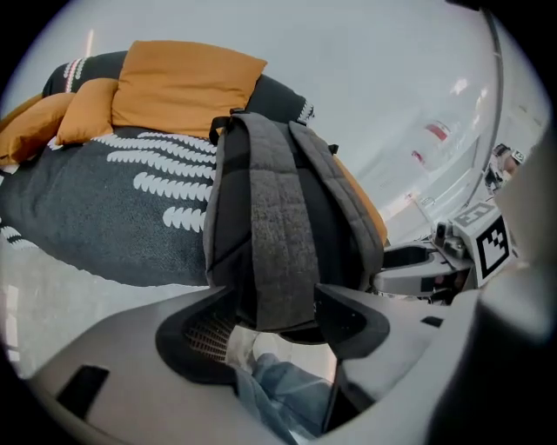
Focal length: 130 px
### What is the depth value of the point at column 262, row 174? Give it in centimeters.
14.3 cm.

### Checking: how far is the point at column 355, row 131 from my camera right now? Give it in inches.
25.5 in.

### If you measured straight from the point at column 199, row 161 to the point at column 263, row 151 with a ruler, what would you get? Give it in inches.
9.2 in.

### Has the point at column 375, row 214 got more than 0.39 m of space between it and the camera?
Nope.

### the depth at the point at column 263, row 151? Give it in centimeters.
15.7 cm.

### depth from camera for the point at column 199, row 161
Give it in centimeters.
29.1 cm.

